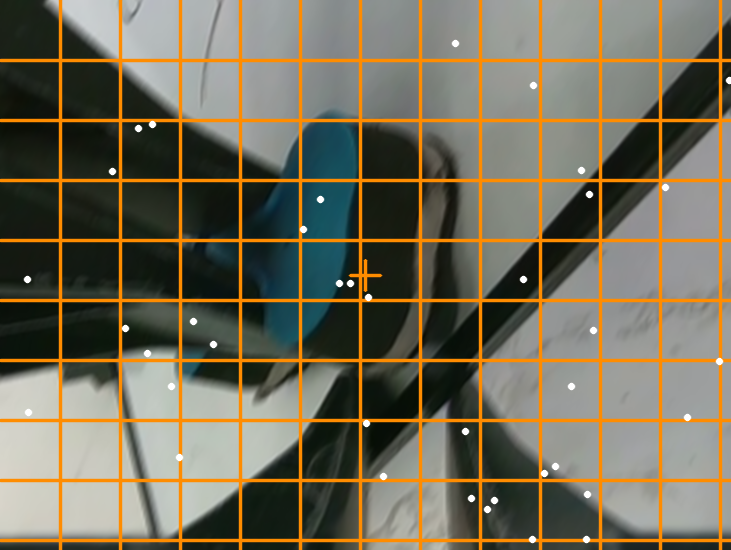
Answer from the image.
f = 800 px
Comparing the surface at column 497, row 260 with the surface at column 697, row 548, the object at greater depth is the surface at column 497, row 260.
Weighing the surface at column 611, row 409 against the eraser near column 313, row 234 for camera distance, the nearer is the eraser near column 313, row 234.
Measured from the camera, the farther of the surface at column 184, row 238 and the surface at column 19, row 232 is the surface at column 184, row 238.
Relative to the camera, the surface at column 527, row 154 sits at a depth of 11.0 cm.
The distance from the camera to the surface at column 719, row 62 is 8.5 cm.
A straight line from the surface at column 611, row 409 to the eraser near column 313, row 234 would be 15.6 cm long.
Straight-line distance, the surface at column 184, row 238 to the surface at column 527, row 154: 6.5 cm.
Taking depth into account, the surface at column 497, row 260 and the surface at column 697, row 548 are 8.4 cm apart.
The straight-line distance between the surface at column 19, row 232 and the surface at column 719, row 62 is 8.2 cm.
